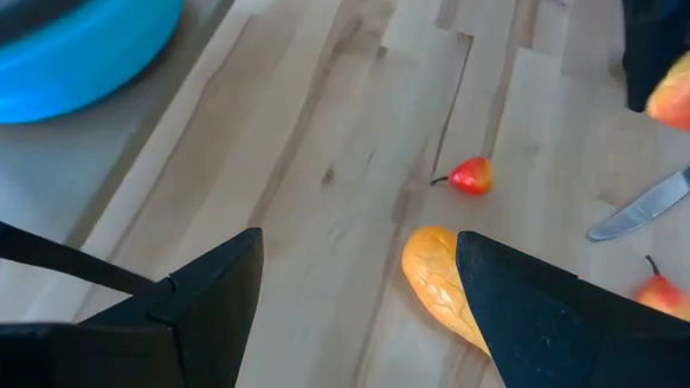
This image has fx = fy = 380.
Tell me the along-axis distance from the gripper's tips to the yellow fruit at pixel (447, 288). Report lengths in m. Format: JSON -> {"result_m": 0.109}
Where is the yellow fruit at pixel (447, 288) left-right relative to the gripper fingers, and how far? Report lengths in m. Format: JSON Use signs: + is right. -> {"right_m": 0.067}
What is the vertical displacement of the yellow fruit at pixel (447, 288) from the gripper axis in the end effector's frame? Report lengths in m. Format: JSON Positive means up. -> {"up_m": -0.094}
